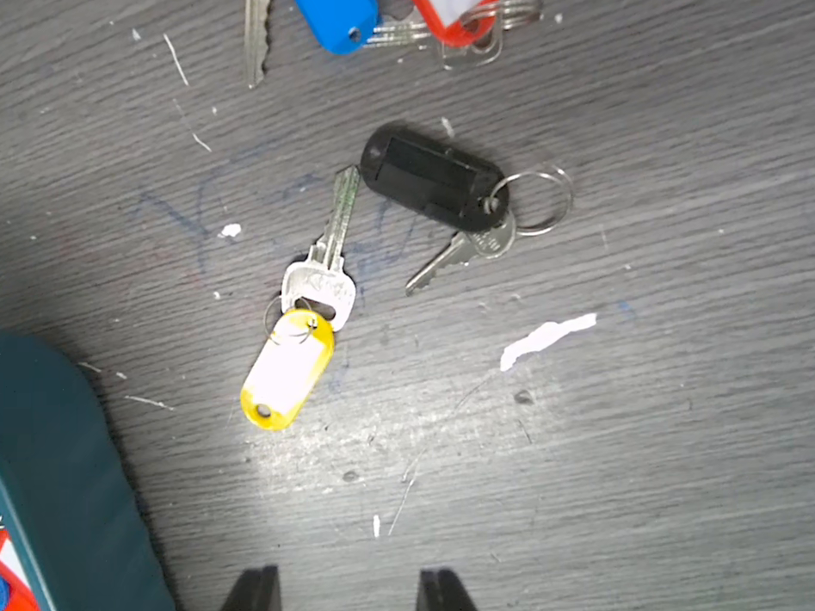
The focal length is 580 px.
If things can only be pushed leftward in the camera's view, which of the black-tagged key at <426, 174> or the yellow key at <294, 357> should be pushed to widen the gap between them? the yellow key
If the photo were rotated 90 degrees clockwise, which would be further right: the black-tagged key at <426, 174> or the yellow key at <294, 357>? the black-tagged key
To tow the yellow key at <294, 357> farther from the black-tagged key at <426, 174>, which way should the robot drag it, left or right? left
